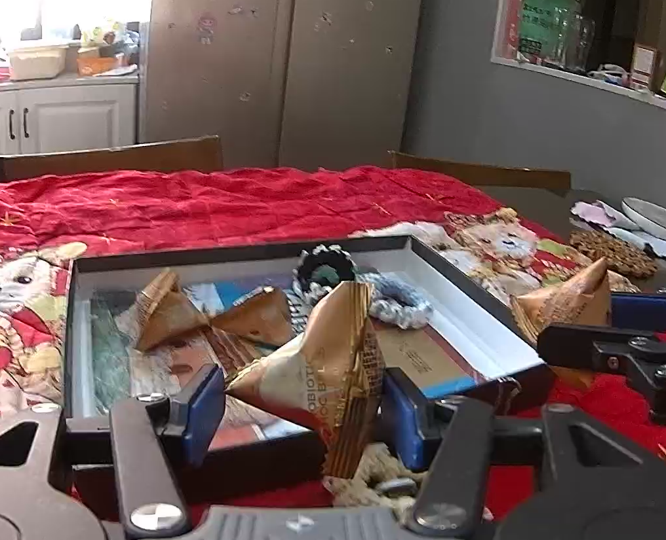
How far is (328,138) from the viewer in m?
1.62

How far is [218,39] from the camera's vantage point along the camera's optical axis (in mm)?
1327

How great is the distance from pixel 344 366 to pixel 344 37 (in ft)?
5.12

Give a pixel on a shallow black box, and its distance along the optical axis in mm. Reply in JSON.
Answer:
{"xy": [469, 304], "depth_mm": 413}

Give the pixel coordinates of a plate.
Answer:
[662,219]

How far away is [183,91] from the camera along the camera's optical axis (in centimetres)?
136.0

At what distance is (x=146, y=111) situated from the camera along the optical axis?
4.363 feet

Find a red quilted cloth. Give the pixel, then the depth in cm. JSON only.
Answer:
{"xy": [176, 209], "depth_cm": 54.5}

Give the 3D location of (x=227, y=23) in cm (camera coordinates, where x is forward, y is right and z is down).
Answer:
(131.5, -30.9, -74.4)

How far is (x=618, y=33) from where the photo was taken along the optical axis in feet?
7.15

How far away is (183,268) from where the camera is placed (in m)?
0.39

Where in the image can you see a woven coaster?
(612, 249)

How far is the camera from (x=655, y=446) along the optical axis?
29.0 centimetres

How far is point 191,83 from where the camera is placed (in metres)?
1.36

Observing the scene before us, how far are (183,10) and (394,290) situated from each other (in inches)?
48.62

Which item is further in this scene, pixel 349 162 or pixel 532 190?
pixel 349 162

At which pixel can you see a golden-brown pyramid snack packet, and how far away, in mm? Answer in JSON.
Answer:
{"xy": [330, 359], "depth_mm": 137}

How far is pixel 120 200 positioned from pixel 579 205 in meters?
0.79

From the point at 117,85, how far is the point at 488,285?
1.60 m

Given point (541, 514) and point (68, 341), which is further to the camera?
point (68, 341)

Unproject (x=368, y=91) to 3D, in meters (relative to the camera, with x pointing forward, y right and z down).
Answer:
(1.603, 0.126, -0.613)

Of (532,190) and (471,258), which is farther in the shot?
(532,190)
